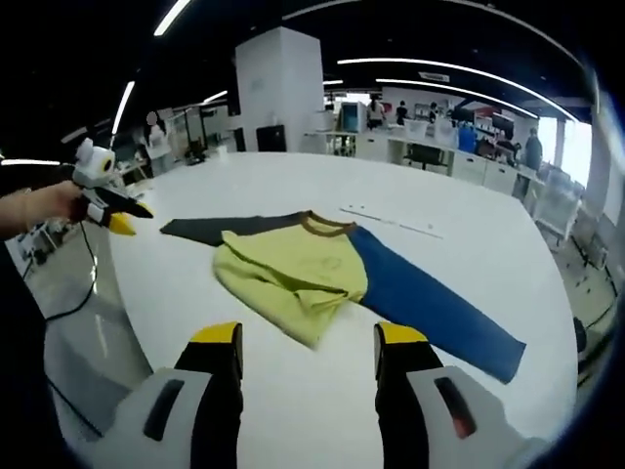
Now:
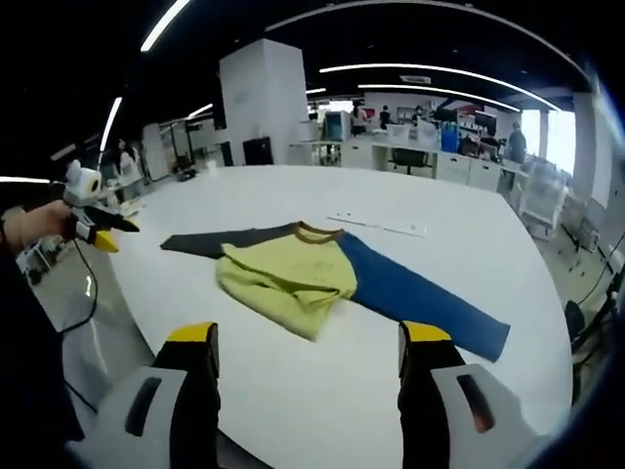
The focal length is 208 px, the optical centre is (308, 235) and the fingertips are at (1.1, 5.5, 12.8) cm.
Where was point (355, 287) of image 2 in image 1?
[366, 289]
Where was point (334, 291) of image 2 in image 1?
[341, 293]
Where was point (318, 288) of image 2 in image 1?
[324, 288]
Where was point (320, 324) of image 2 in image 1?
[323, 329]
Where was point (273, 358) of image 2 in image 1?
[266, 364]
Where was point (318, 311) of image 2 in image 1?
[321, 314]
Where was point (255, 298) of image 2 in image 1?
[252, 294]
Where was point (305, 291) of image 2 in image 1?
[308, 290]
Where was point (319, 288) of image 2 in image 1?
[325, 288]
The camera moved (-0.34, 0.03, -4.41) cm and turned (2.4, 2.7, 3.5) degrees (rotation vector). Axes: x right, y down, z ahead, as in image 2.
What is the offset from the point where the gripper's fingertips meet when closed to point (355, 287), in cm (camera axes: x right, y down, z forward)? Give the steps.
In image 1: (366, 289)
Lens distortion: small
Corrected for the turn = (366, 289) rotated by (-2.4, -2.7, -3.5) degrees = (360, 294)
Disparity in y = 294 - 287 = 7 px, too small to triangulate
Depth by eye: about 36.7 cm
Right of the camera: about 8.8 cm
Down from the camera: about 9.7 cm
Offset = (right, down, depth) - fingertips = (8.8, 9.7, 36.7) - (1.1, 5.5, 12.8) = (7.7, 4.2, 23.9) cm
Between the fingers? no
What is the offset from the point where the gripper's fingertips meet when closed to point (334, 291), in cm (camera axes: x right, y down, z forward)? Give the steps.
In image 1: (341, 293)
Lens distortion: small
Corrected for the turn = (341, 293) rotated by (-2.4, -2.7, -3.5) degrees = (335, 300)
Disparity in y = 300 - 291 = 9 px, too small to triangulate
Depth by eye: about 34.0 cm
Right of the camera: about 4.4 cm
Down from the camera: about 9.6 cm
Offset = (right, down, depth) - fingertips = (4.4, 9.6, 34.0) - (1.1, 5.5, 12.8) = (3.3, 4.1, 21.2) cm
Between the fingers? no
